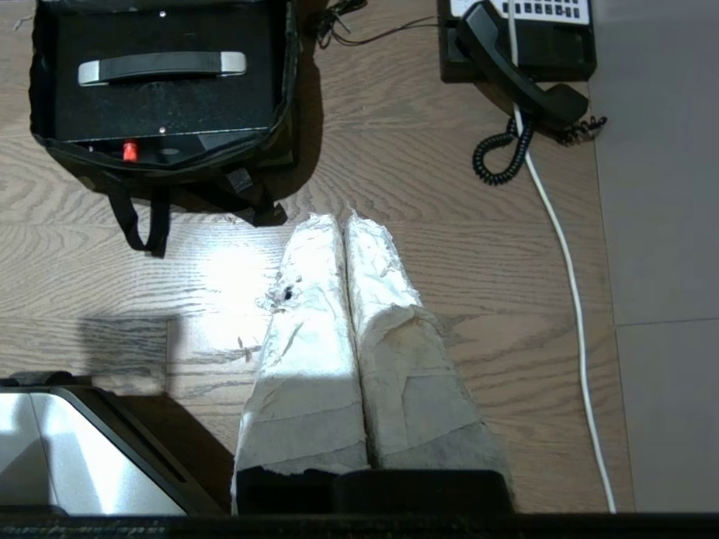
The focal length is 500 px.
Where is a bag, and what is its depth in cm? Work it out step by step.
Pixel: (159, 133)
Edges: (31, 120), (296, 120)
Size in the image = 296 − 31 = 265 px
Physical size ≈ 30.6 cm
Distance from the camera = focal length × physical size ÷ size in the image = 500 × 30.6 ÷ 265 = 57.7 cm
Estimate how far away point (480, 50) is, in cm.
65.9
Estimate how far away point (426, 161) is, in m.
0.724
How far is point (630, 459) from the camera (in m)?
0.651
